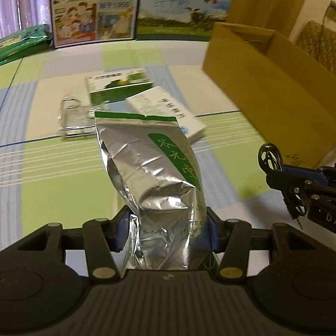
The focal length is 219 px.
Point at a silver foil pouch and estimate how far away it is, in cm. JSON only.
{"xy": [152, 172], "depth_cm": 13.2}
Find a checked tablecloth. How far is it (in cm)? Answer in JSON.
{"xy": [23, 152], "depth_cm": 28.1}
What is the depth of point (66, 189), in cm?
26.2
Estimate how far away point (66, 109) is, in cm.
30.6
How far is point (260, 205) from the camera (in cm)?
29.3
